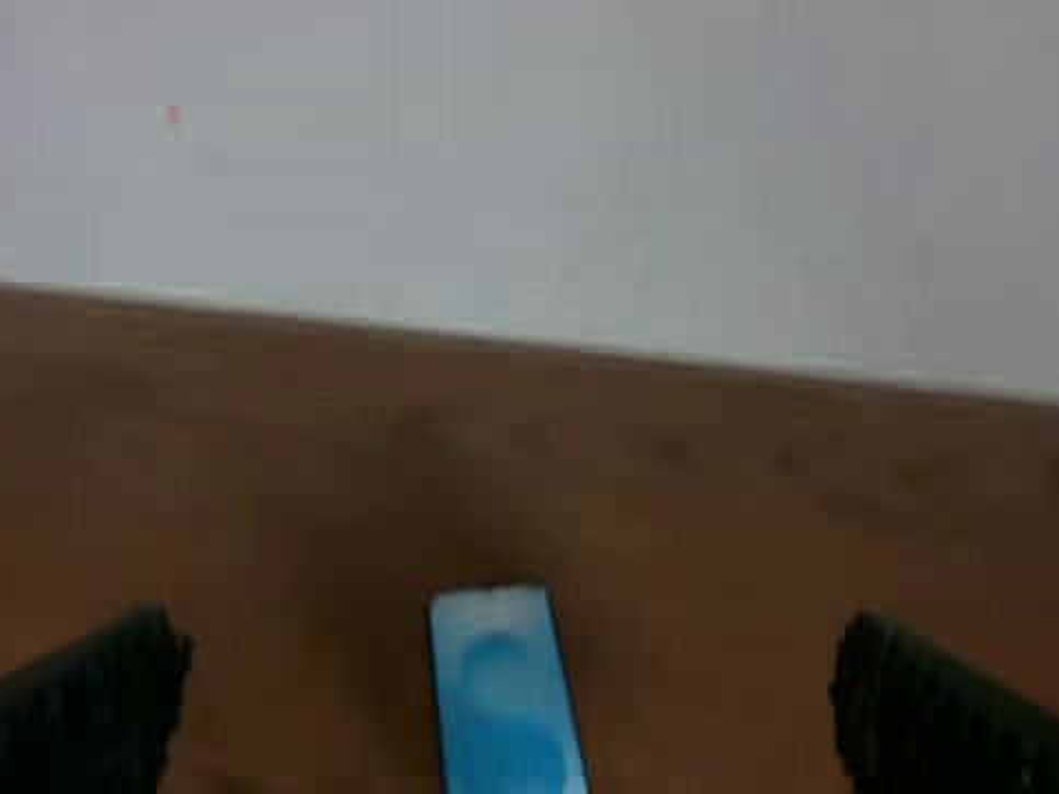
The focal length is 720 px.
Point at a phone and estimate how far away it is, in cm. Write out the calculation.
Position in the image: (506, 711)
Endpoints: (434, 698), (566, 687)
Apparent size = sqrt((566 - 434)^2 + (698 - 687)^2) = 132 px
Physical size ≈ 7.4 cm
Distance from the camera = focal length * physical size / apparent size = 720 * 7.4 / 132 = 40.4 cm
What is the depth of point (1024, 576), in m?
0.521
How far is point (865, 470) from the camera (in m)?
0.571
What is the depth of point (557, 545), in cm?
48.2
